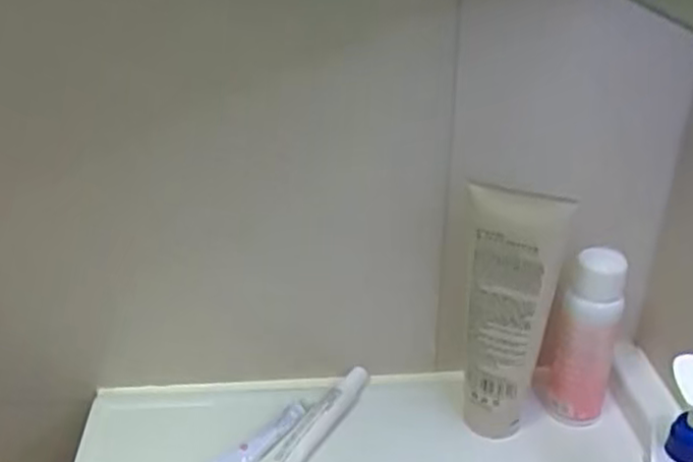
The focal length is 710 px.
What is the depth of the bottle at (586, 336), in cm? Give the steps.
Edge pixels: (601, 246), (563, 422)
Actual size ≈ 14.7 cm
Size in pixels = √((601 - 563)² + (422 - 246)²) = 180 px
Distance = focal length · actual size / size in pixels = 710 · 14.7 / 180 = 58.0 cm
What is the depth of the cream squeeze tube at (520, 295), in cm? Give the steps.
Edge pixels: (523, 191), (481, 436)
Actual size ≈ 19.7 cm
Size in pixels = √((523 - 481)² + (436 - 191)²) = 249 px
Distance = focal length · actual size / size in pixels = 710 · 19.7 / 249 = 56.2 cm
